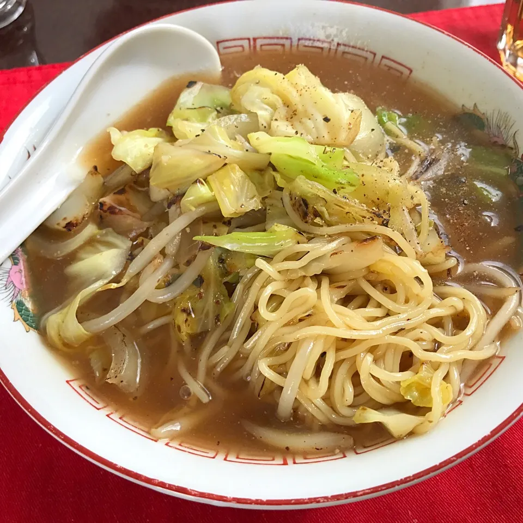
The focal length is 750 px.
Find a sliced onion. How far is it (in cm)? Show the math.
Pixel: (299, 439)
Edge pixels: (245, 429), (353, 444)
Size in the image = sqrt((353 - 245)**2 + (444 - 429)**2) = 109 px
Actual size ~ 3.6 cm
Distance from the camera = focal length * actual size / size in the image = 750 * 3.6 / 109 = 24.8 cm
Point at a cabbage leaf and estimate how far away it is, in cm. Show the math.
Pixel: (296, 107)
Edge pixels: (235, 84), (358, 129)
Size in the image = sqrt((358 - 235)**2 + (129 - 84)**2) = 131 px
Actual size ~ 5.2 cm
Distance from the camera = focal length * actual size / size in the image = 750 * 5.2 / 131 = 29.8 cm
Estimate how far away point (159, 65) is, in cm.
33.2
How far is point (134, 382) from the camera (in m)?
0.266
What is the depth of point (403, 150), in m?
0.308
